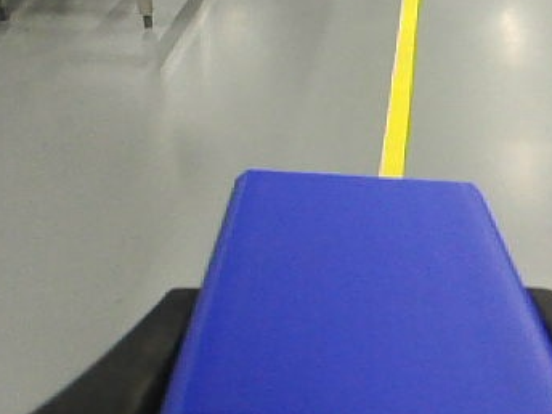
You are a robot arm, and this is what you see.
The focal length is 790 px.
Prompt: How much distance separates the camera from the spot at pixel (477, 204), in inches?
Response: 5.1 in.

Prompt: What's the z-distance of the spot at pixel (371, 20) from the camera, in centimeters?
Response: 250.0 cm.

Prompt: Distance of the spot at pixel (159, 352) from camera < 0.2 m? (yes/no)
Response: Yes.

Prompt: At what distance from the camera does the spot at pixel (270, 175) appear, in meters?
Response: 0.149 m.

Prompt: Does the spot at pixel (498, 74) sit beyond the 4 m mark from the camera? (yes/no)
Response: No.

